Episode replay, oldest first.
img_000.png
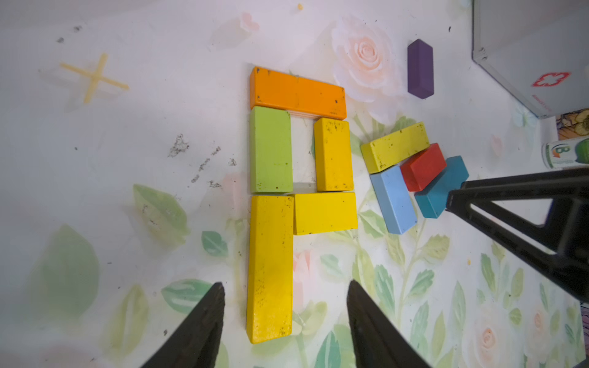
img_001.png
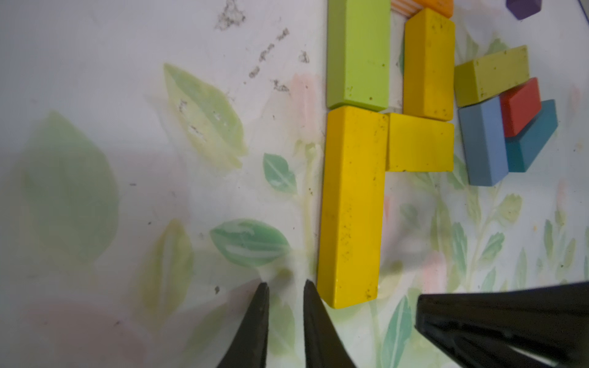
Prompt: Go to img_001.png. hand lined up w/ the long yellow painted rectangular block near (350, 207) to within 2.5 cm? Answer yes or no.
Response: No.

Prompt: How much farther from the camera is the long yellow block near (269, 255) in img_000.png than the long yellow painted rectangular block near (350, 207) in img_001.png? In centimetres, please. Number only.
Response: 4.6

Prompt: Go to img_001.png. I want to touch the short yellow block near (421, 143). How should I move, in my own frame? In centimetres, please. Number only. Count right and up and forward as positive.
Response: [7.8, 5.0, 5.4]

